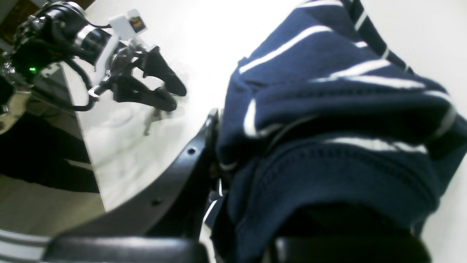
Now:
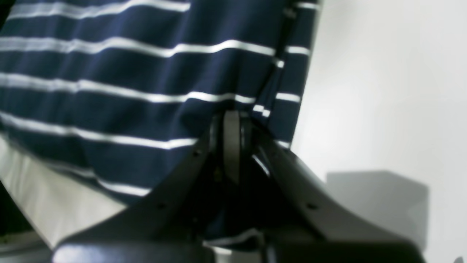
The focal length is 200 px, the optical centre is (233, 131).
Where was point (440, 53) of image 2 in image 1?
out of view
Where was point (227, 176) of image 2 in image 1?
moved
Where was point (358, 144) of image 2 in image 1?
out of view
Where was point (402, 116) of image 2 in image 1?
out of view
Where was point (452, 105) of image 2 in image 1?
out of view
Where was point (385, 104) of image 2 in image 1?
out of view
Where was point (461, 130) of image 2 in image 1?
out of view
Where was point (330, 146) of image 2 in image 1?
out of view
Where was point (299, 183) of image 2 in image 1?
on the gripper
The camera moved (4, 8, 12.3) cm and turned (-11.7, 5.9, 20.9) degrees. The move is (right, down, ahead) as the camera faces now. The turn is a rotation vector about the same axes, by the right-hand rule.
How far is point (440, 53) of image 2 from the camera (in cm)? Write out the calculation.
Match in image 1: out of view, so can't triangulate
Estimated depth: about 10.5 cm
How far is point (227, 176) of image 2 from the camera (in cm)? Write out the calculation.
Match in image 1: it moved, so can't triangulate
Estimated depth: about 9.5 cm
